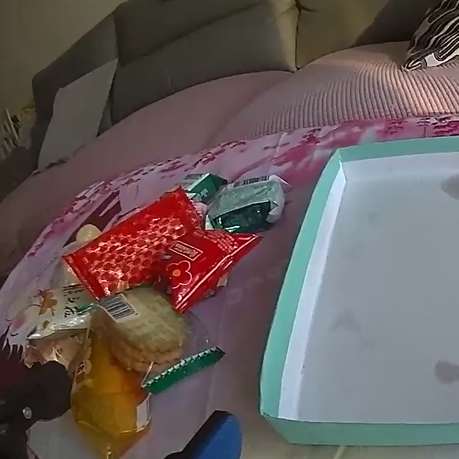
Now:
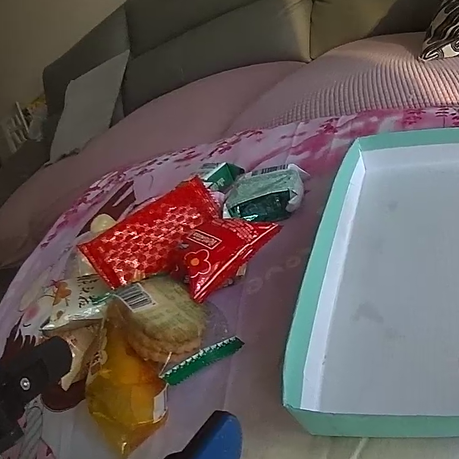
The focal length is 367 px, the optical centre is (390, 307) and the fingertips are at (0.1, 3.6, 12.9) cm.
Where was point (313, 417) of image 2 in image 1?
[291, 425]
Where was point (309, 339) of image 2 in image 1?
[287, 349]
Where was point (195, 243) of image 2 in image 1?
[177, 254]
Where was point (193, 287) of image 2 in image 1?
[175, 298]
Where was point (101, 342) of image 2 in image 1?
[85, 351]
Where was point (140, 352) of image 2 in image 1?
[123, 362]
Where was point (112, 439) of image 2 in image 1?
[97, 447]
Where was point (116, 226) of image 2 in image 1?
[101, 236]
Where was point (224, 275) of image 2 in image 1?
[205, 286]
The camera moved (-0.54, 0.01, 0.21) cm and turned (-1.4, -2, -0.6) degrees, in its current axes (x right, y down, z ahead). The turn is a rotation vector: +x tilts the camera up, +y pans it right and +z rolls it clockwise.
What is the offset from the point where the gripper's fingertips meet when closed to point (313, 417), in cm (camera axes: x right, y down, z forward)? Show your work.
Same point in image 1: (291, 425)
Lens distortion: too large to triangulate
Estimated depth ≈ 14.2 cm
Right of the camera ≈ -3.1 cm
Down from the camera ≈ 4.4 cm
Offset = (right, down, depth) − fingertips = (-3.1, 4.4, 14.2) − (0.1, 3.6, 12.9) = (-3.2, 0.8, 1.3) cm
Between the fingers? maybe
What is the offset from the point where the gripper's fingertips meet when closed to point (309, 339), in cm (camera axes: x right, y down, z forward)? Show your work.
Same point in image 1: (287, 349)
Lens distortion: small
Corrected for the turn = (287, 349) rotated by (1.4, 2, 0.6) degrees = (301, 339)
Shift in x = 301 − 309 = -8 px, too small to triangulate
Estimated depth ≈ 17.6 cm
Right of the camera = (x − centre x) × depth / focal length = (309 − 390) × 17.6 / 367 = -3.9 cm
Down from the camera = (y − centre y) × depth / focal length = (339 − 307) × 17.6 / 367 = 1.5 cm
Offset = (right, down, depth) − fingertips = (-3.9, 1.5, 17.6) − (0.1, 3.6, 12.9) = (-4.0, -2.1, 4.7) cm
Between the fingers? no
